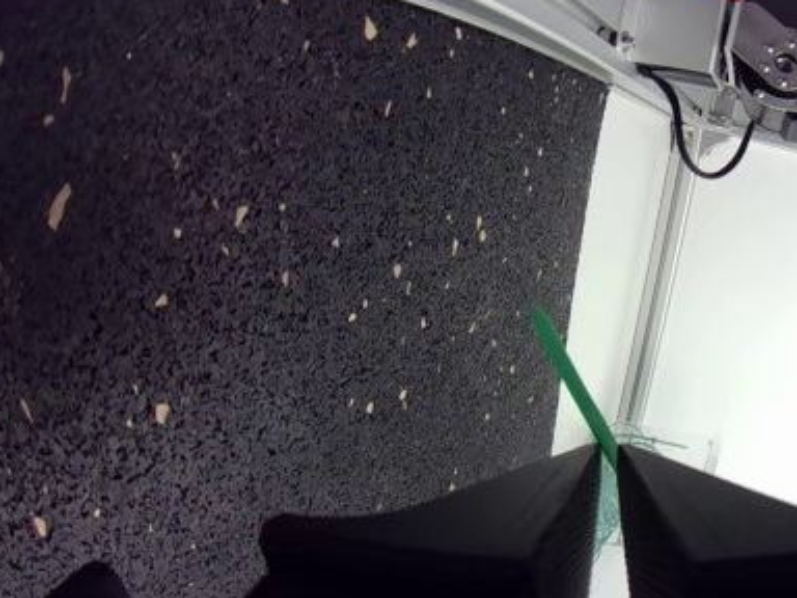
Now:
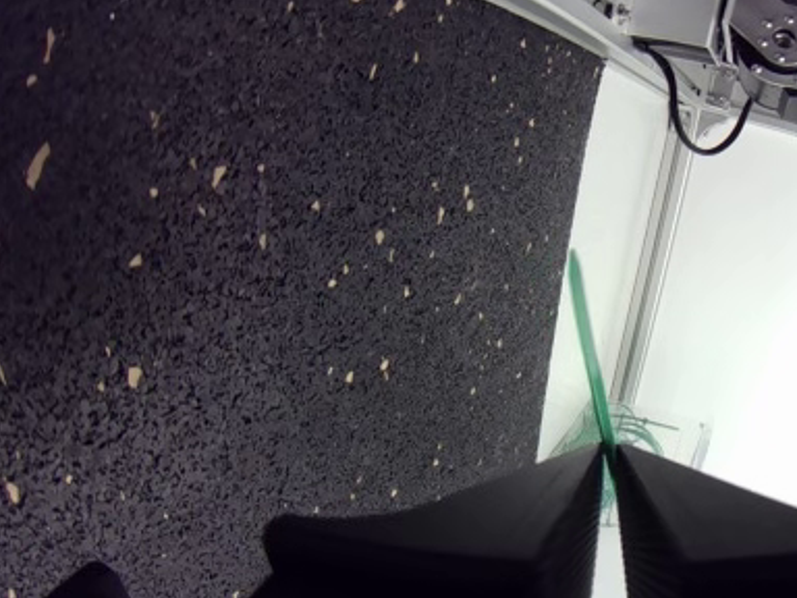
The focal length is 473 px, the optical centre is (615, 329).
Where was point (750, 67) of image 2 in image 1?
[752, 92]
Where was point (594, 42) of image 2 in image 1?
[598, 69]
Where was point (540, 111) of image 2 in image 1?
[548, 140]
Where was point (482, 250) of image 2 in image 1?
[495, 279]
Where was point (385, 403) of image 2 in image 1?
[403, 432]
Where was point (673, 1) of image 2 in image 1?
[676, 28]
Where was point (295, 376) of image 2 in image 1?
[318, 409]
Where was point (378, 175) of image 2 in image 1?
[395, 210]
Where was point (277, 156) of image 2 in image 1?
[297, 195]
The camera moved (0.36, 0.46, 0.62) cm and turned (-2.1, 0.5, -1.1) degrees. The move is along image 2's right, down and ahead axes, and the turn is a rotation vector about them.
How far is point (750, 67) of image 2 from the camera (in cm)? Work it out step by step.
Same point in image 1: (752, 92)
Lens distortion: too large to triangulate
Depth by eye ≈ 24.9 cm
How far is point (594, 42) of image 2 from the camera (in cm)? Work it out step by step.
Same point in image 1: (598, 69)
Lens distortion: too large to triangulate
Depth by eye ≈ 25.4 cm
